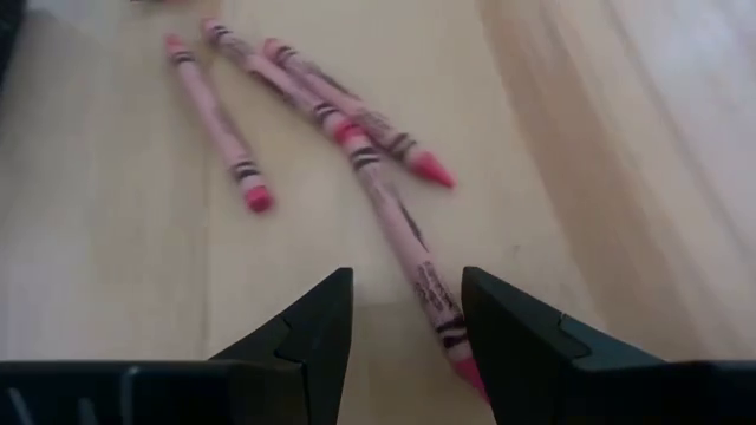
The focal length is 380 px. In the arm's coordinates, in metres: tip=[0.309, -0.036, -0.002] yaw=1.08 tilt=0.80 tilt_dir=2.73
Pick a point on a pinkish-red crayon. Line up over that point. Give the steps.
Pinkish-red crayon: pixel (443, 325)
Going straight down, the gripper lands at: (411, 281)
Error right in the picture ≈ 0.009 m
Error up in the picture ≈ -0.012 m
Picture right, in the arm's axes = (cos(yaw), sin(yaw)) = (cos(1.08), sin(1.08)) = (0.471, 0.882)
Picture up, in the arm's axes = (-sin(yaw), cos(yaw)) = (-0.882, 0.471)
Move = error right × picture right + error up × picture up = 0.009 × (0.471, 0.882) + (-0.012) × (-0.882, 0.471) = (0.015, 0.002) m
Target = tip + move = (0.309, -0.036) + (0.015, 0.002) = (0.324, -0.034) m
Distance to move = √(0.015² + 0.002²) = 0.015 m
Lined up before the move (within 0.02 m)? 0.015 < 0.02, so yes
